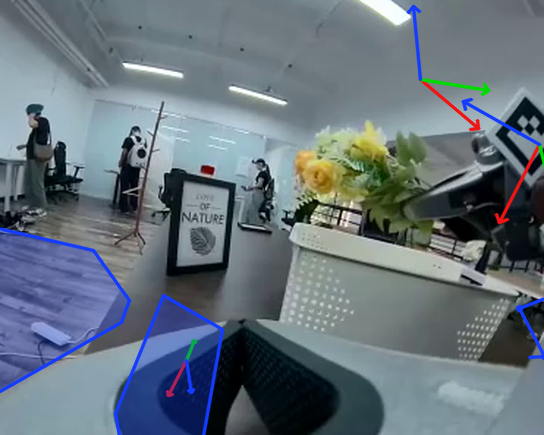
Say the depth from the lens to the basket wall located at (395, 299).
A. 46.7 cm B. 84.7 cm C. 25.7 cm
C
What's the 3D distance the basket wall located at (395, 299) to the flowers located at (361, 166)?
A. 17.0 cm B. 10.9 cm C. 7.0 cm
A
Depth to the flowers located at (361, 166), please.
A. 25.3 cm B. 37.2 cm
A
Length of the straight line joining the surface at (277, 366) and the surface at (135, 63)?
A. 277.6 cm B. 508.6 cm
B
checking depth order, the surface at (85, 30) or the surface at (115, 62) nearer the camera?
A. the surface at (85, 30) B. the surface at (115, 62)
A
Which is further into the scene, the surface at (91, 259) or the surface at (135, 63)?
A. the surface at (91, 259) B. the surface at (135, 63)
B
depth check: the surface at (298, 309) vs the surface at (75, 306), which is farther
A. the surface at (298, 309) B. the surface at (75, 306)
B
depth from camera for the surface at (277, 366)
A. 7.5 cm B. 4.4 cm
A
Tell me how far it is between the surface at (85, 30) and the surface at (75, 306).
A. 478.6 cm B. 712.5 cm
A
